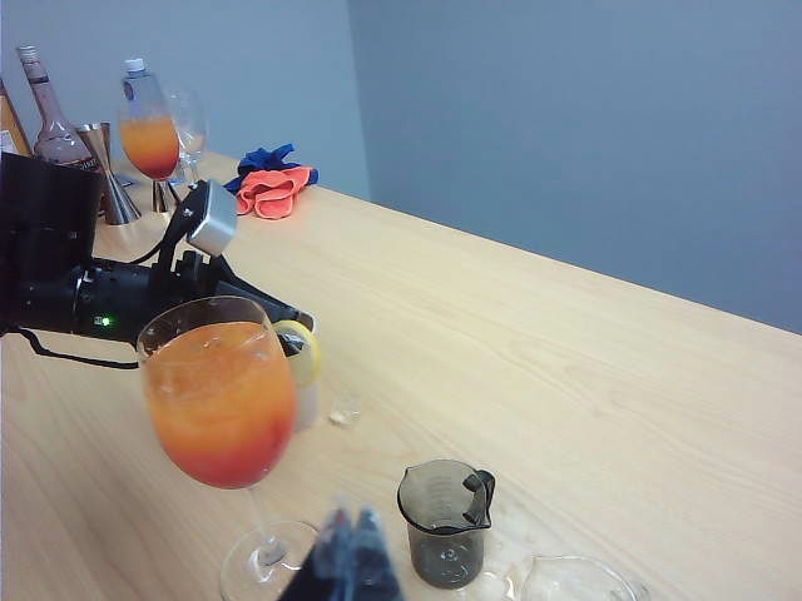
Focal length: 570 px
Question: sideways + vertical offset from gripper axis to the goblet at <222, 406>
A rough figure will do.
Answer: 0.09 m to the left, 0.11 m down

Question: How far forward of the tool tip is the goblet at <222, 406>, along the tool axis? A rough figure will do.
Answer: about 0.15 m

